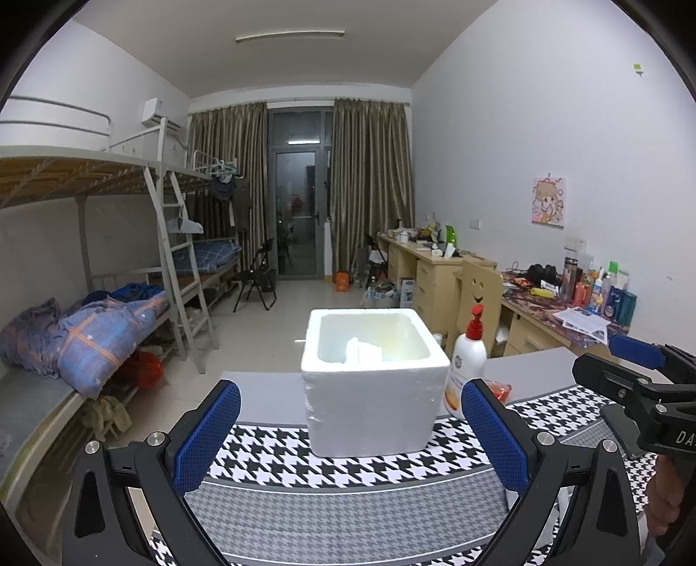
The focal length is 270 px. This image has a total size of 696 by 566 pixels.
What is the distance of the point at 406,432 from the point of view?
324 millimetres

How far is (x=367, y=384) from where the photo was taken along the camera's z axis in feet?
0.950

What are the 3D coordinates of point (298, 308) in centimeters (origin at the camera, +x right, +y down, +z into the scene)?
(-56.7, 6.0, 291.1)

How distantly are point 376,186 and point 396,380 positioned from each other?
364.4 cm

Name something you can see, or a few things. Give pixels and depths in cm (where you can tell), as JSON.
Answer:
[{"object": "orange-red packet", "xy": [498, 390]}, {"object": "white foam box", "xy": [374, 392], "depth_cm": 29.4}, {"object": "houndstooth cloth", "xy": [348, 514], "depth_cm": 24.9}]

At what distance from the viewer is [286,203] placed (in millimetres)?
3608

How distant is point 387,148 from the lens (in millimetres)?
3319

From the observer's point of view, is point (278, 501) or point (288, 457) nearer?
point (278, 501)

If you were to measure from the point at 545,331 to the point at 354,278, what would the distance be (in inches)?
118.85

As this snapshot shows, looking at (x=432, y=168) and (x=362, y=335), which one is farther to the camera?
(x=432, y=168)

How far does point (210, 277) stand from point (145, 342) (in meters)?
0.977

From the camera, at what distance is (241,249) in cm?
342.0

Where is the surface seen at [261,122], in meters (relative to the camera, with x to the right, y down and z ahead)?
(-1.237, -2.536, 2.987)

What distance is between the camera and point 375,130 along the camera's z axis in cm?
319.9

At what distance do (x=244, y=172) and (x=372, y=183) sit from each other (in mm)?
1793

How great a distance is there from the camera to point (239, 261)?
11.536 ft

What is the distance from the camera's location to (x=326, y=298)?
3226 millimetres

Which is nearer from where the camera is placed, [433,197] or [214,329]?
[214,329]
